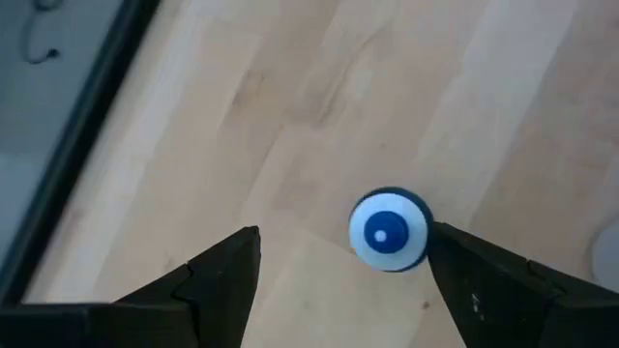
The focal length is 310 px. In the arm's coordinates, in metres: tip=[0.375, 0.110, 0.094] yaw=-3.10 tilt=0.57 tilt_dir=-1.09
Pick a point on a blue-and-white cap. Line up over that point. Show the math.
Blue-and-white cap: at (389, 229)
Where the gripper would land: (369, 230)
Error right in the image ≈ 0.016 m
Error up in the image ≈ 0.000 m
Image right, in the arm's axes = (cos(yaw), sin(yaw)) = (cos(-3.10), sin(-3.10)) = (-0.999, -0.042)
Image up, in the arm's axes = (-sin(yaw), cos(yaw)) = (0.042, -0.999)
Move = error right * image right + error up * image up = 0.016 * (-0.999, -0.042) + 0.000 * (0.042, -0.999) = (-0.016, -0.001) m
Goal = tip + move = (0.375, 0.110) + (-0.016, -0.001) = (0.359, 0.109) m
Length of the move = sqrt((-0.016)^2 + (-0.001)^2) = 0.016 m
Lined up before the move (within 0.02 m)? 0.016 < 0.02, so yes
